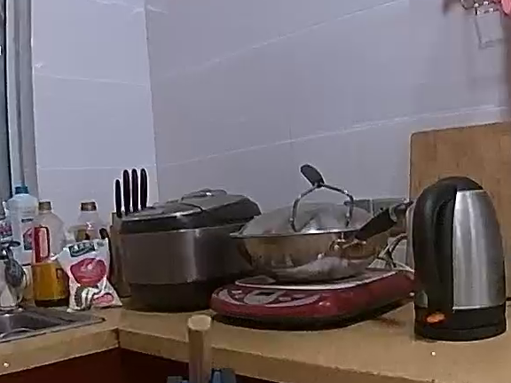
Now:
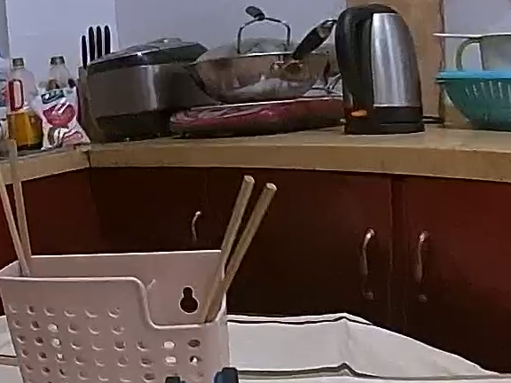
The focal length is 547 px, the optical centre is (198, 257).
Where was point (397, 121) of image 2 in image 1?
[479, 324]
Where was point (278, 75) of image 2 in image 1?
[337, 254]
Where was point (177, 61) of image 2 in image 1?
[222, 223]
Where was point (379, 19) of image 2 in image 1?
[461, 200]
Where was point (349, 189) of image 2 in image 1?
out of view
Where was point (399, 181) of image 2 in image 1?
out of view
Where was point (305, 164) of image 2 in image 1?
out of view
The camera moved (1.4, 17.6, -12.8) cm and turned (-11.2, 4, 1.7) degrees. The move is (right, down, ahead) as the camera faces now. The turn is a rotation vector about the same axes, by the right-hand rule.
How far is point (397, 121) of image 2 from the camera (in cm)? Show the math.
Match in image 1: (479, 324)
Lens distortion: too large to triangulate
Depth by eye ≈ 86.7 cm
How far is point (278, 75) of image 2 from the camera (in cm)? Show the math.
Match in image 1: (337, 254)
Lens distortion: too large to triangulate
Depth by eye ≈ 108.1 cm
